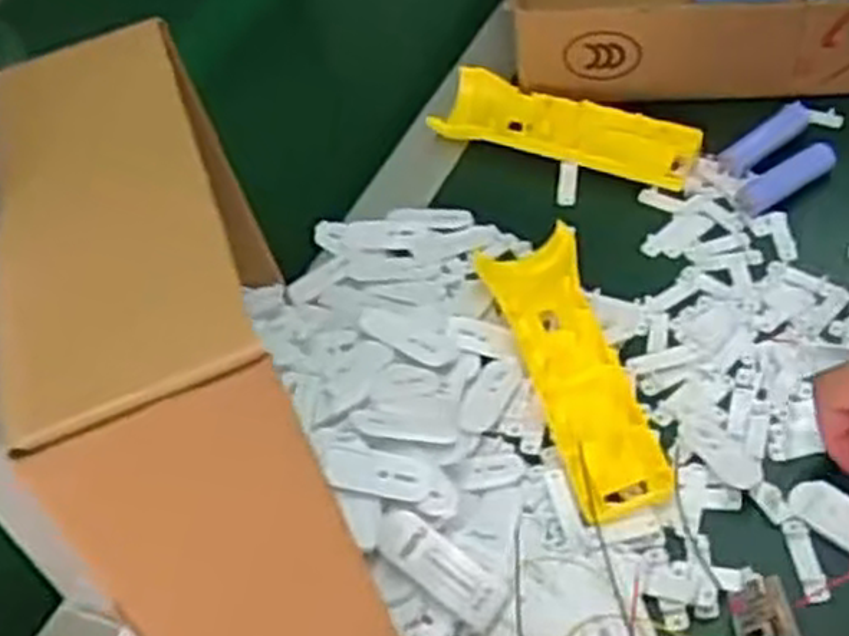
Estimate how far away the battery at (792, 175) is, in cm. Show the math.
Edges: (738, 207), (836, 151)
Physical span ≈ 6.5 cm
Span in the image = √((836 − 738)² + (207 − 151)²) = 113 px
Focal length ≈ 1040 px
Distance = focal length × physical span / span in the image = 1040 × 6.5 / 113 = 59.8 cm
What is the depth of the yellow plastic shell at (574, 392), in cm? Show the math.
Edges: (524, 254), (636, 514)
Physical span ≈ 13.7 cm
Span in the image = √((636 − 524)² + (514 − 254)²) = 283 px
Distance = focal length × physical span / span in the image = 1040 × 13.7 / 283 = 50.3 cm
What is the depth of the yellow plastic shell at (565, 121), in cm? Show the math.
Edges: (453, 99), (699, 160)
Physical span ≈ 15.6 cm
Span in the image = √((699 − 453)² + (160 − 99)²) = 253 px
Distance = focal length × physical span / span in the image = 1040 × 15.6 / 253 = 64.1 cm
